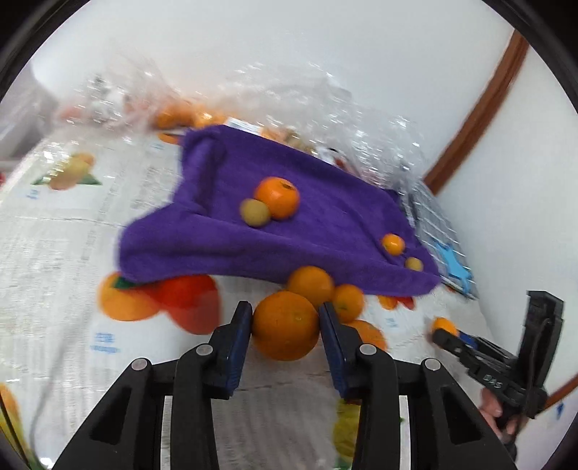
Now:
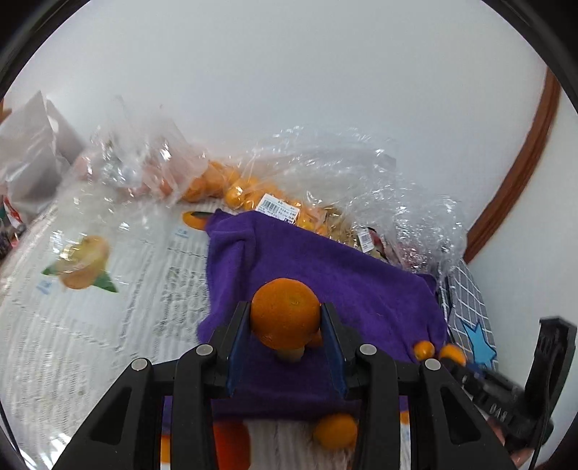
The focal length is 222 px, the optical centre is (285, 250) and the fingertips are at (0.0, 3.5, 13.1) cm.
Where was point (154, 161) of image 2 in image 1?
[134, 94]
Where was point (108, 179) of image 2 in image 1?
[93, 115]
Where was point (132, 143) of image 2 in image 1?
[118, 79]
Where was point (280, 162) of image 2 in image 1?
[244, 94]
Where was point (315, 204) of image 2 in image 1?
[276, 125]
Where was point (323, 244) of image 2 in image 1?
[285, 153]
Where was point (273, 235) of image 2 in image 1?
[239, 143]
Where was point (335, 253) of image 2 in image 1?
[297, 161]
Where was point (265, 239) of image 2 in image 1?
[231, 147]
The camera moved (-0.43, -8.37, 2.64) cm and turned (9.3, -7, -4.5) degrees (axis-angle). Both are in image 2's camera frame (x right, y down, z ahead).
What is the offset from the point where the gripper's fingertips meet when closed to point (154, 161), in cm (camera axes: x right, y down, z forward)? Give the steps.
Same point in image 1: (134, 94)
Lens distortion: too large to triangulate
Estimated depth: about 20.5 cm
Right of the camera: about -14.9 cm
Down from the camera: about -10.1 cm
From the fingertips = (right, down, depth) - fingertips = (-14.9, -10.1, 20.5) - (0.0, 3.5, 13.1) = (-14.9, -13.6, 7.4) cm
Between the fingers? no
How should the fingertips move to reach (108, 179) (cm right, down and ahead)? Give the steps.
Same point in image 1: (93, 115)
Lens distortion: too large to triangulate
Estimated depth: about 16.9 cm
Right of the camera: about -18.5 cm
Down from the camera: about -7.4 cm
From the fingertips = (right, down, depth) - fingertips = (-18.5, -7.4, 16.9) - (0.0, 3.5, 13.1) = (-18.5, -10.9, 3.8) cm
Between the fingers? no
